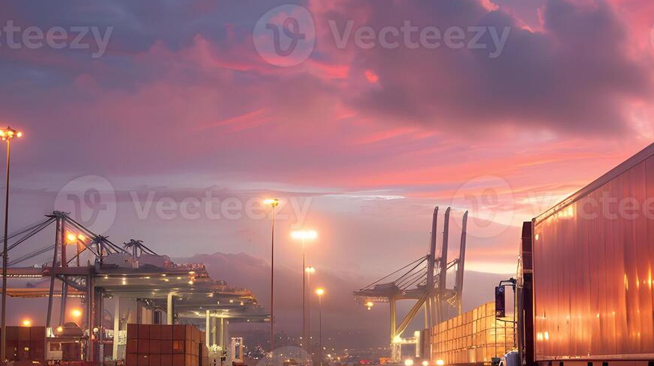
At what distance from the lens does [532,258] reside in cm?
2156

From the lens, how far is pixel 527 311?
2194 cm

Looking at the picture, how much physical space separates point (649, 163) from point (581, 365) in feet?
15.6

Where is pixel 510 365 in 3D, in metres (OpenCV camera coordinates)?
(4.16, 4.16, 22.62)

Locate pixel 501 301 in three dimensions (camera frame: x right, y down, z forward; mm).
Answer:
(4030, 2744, 23108)

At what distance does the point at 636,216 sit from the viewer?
14393mm

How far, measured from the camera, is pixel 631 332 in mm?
14398

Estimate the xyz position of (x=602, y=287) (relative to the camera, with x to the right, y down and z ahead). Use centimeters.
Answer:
(444, 168, 1597)

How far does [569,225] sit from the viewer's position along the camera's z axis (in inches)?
718

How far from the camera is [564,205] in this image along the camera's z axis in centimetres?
1862

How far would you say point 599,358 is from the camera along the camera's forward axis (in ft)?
52.3

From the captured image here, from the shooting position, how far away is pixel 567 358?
1819 centimetres

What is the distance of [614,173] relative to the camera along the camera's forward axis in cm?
1543
